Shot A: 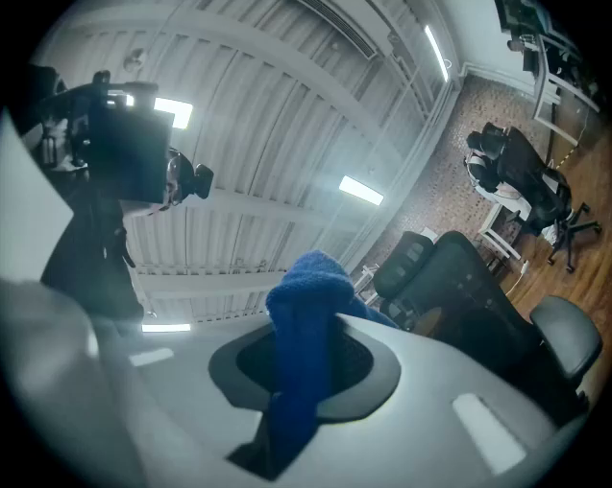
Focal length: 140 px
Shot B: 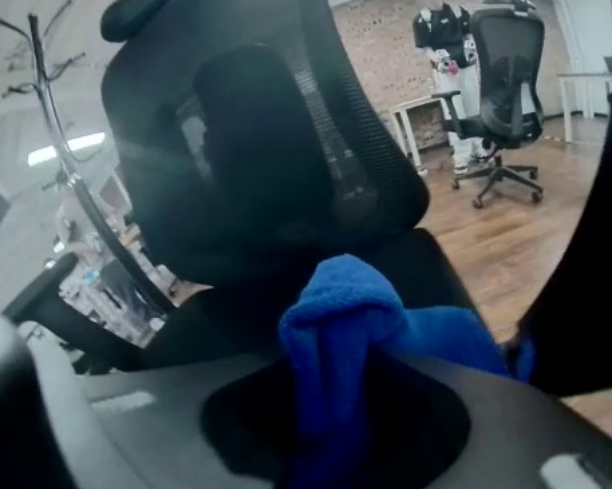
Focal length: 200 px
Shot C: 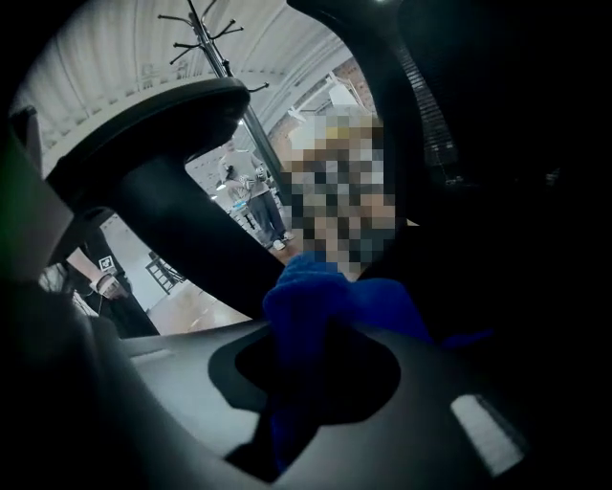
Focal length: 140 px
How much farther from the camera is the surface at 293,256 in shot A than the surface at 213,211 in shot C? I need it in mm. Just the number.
2991
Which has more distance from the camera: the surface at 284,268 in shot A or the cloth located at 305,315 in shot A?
surface at 284,268 in shot A
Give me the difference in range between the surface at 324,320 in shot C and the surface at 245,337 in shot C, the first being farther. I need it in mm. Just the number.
30
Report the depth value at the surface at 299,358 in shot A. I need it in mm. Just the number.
78
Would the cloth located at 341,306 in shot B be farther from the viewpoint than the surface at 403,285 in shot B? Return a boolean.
False
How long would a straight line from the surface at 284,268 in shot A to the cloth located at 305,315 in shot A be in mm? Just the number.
3191
